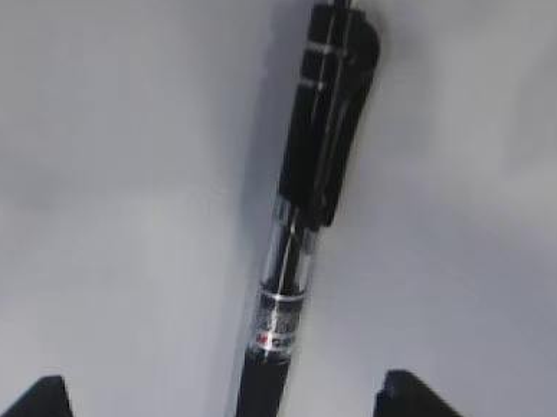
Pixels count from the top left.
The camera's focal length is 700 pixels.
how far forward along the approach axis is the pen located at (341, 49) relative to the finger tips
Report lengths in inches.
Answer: 2.0
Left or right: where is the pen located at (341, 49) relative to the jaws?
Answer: right
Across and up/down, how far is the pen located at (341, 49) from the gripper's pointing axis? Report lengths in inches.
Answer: right: 1.1, up: 2.0
